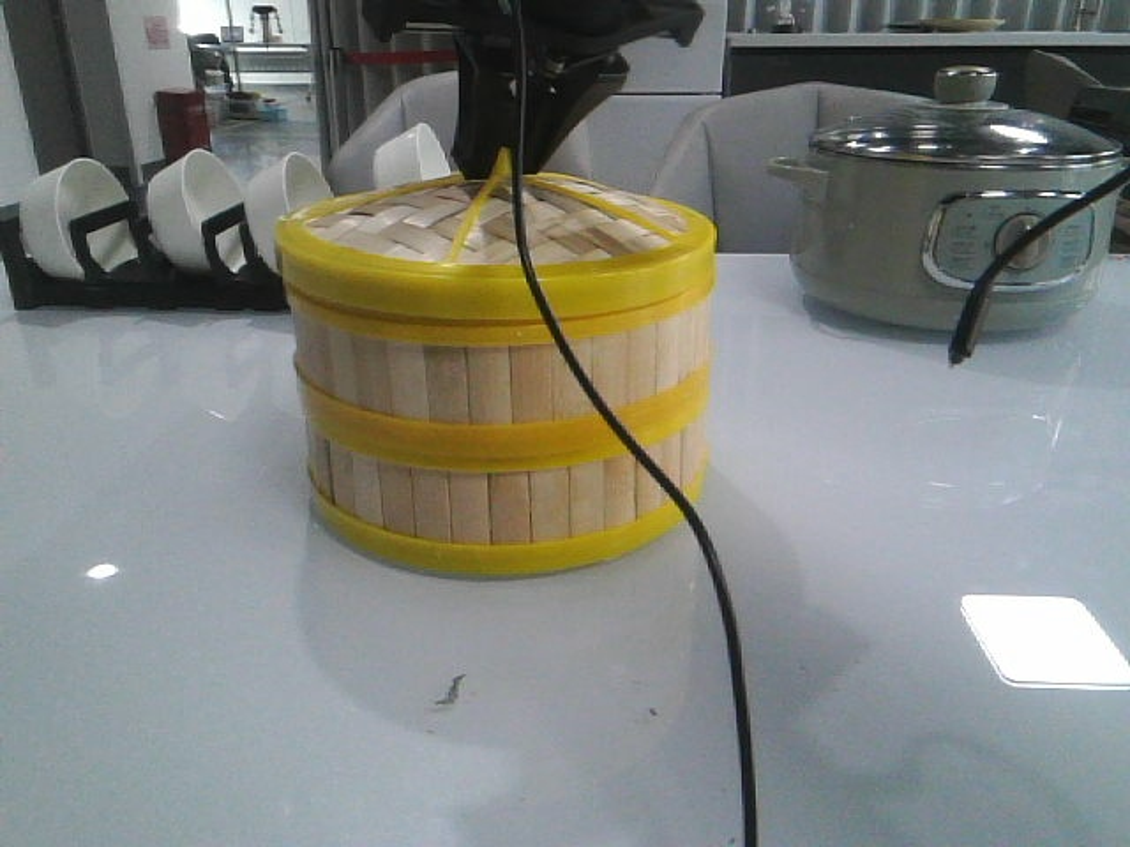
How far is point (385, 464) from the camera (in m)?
0.39
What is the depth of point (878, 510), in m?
0.46
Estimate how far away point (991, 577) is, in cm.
40.1
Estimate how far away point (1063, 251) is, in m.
0.64
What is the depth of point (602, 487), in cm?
39.7
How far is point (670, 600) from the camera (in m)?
0.39
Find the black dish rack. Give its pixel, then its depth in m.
(267, 292), 0.759 m
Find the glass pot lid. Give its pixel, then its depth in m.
(966, 122), 0.697 m
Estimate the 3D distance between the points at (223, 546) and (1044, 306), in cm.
59.5
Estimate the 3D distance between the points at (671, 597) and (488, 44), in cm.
25.1
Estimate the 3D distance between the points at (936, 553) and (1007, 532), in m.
0.04
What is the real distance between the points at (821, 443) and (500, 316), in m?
0.26
